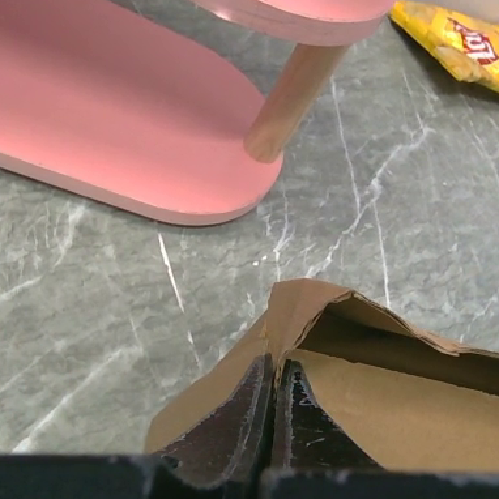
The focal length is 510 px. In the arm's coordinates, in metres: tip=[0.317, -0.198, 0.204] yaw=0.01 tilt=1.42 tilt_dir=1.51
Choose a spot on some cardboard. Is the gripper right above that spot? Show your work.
Cardboard: pixel (425, 401)
Going straight down, the gripper lands at: (140, 483)
Gap right in the picture ≈ 0.056 m
Gap up in the picture ≈ 0.001 m
Picture right, in the arm's axes = (cos(yaw), sin(yaw)) = (cos(0.01), sin(0.01)) = (1.000, 0.010)
Picture up, in the arm's axes = (-sin(yaw), cos(yaw)) = (-0.010, 1.000)
Move = gap right × picture right + gap up × picture up = 0.056 × (1.000, 0.010) + 0.001 × (-0.010, 1.000) = (0.056, 0.002) m
Target = tip + move = (0.317, -0.198) + (0.056, 0.002) = (0.373, -0.196) m
Length of the move = √(0.056² + 0.002²) = 0.056 m
Lined up (within 0.02 m)? 0.056 ≥ 0.02, so no
